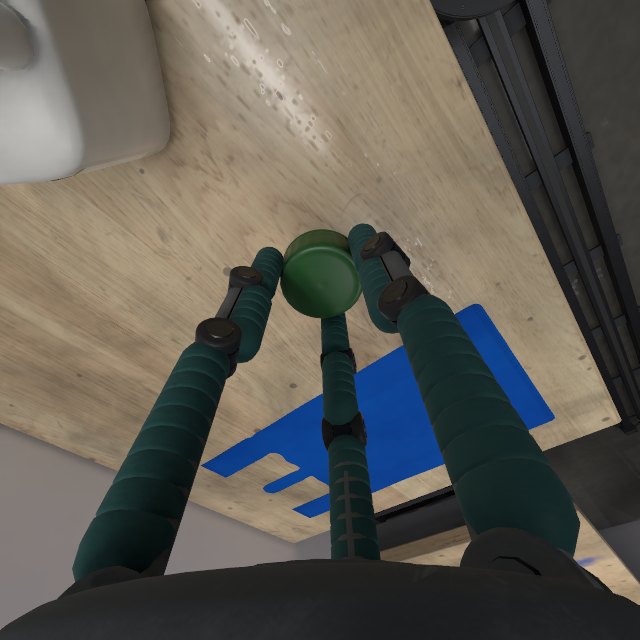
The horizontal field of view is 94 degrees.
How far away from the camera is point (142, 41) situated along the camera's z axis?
0.695 feet

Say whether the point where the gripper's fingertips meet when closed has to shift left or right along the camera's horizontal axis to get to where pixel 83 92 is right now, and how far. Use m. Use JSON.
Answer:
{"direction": "left", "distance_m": 0.128}

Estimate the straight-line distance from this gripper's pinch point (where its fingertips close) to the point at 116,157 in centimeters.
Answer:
16.9

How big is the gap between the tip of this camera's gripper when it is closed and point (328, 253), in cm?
1.9

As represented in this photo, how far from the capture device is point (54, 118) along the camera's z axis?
0.500ft

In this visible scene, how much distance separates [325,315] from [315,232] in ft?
0.155

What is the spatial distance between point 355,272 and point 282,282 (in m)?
0.040

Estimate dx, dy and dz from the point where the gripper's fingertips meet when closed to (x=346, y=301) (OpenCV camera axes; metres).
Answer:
(0.014, 0.010, 0.004)

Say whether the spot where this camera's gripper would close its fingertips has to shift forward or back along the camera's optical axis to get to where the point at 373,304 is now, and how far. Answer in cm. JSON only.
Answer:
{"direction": "back", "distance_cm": 6.6}

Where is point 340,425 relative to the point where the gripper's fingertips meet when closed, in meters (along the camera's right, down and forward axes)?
(0.008, 0.066, -0.039)

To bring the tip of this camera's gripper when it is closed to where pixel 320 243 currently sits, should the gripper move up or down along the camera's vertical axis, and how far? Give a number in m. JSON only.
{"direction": "up", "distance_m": 0.018}

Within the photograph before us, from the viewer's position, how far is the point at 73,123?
157 millimetres

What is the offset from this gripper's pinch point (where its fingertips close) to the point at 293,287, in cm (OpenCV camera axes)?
(-1.6, 0.3, -0.1)

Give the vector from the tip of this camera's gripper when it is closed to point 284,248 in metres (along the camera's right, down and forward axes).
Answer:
(-0.041, -0.059, 0.166)

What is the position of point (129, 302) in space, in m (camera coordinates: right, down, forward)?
(-0.237, -0.022, 0.370)

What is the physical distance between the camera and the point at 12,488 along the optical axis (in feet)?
1.557

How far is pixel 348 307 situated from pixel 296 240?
0.158 feet

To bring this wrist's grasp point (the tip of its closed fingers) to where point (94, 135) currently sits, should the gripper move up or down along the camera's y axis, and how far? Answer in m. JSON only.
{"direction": "up", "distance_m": 0.085}

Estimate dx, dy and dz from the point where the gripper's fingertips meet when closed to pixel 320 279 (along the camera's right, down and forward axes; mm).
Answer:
(-1, -1, -4)

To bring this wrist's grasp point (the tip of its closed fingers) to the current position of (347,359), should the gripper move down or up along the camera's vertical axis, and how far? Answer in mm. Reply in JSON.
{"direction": "down", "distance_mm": 41}
